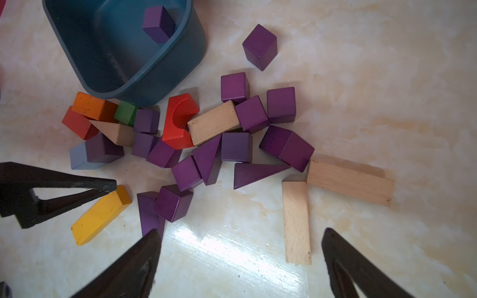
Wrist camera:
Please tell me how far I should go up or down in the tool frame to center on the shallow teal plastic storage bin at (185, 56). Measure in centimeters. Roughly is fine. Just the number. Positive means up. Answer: 9
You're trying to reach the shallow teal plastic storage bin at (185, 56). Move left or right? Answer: left
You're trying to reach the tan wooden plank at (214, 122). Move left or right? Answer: left
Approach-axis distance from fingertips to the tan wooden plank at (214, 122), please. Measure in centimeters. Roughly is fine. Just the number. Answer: 12
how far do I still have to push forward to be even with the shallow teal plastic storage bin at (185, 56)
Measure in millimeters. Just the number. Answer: 166
